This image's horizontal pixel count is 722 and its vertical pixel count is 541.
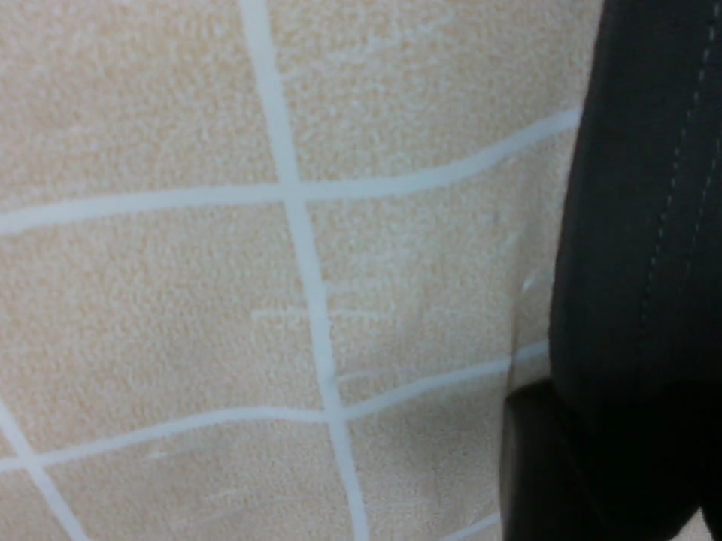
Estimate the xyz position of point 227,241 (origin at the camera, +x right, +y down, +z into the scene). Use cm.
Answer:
(-1.7, -0.4, 8.9)

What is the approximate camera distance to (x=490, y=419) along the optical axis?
117 millimetres

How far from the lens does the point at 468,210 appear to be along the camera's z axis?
0.092m

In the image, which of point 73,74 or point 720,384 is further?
point 720,384

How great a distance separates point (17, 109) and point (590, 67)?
0.218 feet

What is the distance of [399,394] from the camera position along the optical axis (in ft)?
0.362

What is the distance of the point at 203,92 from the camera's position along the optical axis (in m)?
0.078

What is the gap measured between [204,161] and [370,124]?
0.067 feet

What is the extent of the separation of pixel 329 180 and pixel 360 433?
48mm

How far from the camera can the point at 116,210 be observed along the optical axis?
85 mm

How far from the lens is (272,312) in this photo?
9.6cm

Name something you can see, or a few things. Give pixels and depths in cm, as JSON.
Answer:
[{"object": "double-stitched hem", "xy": [681, 188], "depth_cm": 9.1}]

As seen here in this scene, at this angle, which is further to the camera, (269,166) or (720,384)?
(720,384)

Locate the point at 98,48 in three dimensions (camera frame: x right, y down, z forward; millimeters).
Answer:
(-28, -24, 74)

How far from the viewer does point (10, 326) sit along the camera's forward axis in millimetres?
91

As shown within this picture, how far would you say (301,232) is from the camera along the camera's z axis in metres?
0.089
